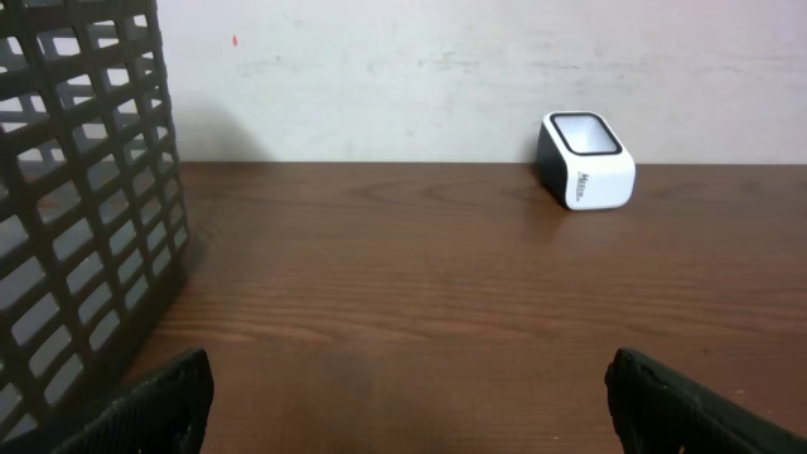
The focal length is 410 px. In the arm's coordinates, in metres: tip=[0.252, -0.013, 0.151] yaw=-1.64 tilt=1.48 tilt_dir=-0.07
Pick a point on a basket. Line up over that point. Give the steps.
Basket: pixel (93, 225)
Where the gripper would land: below the image
Offset right in the image ≈ -0.177 m
Offset up in the image ≈ 0.133 m
Image right, in the arm's axes = (cos(yaw), sin(yaw)) = (cos(-1.64), sin(-1.64)) = (-0.069, -0.998)
Image up, in the arm's axes = (-sin(yaw), cos(yaw)) = (0.998, -0.069)
Move = offset right × image right + offset up × image up = -0.177 × (-0.069, -0.998) + 0.133 × (0.998, -0.069) = (0.145, 0.167) m
New position = tip + move = (0.252, -0.013) + (0.145, 0.167) = (0.397, 0.154) m
Length of the move = √(0.145² + 0.167²) = 0.221 m
Lined up before moving (within 0.02 m)? 0.221 ≥ 0.02, so no
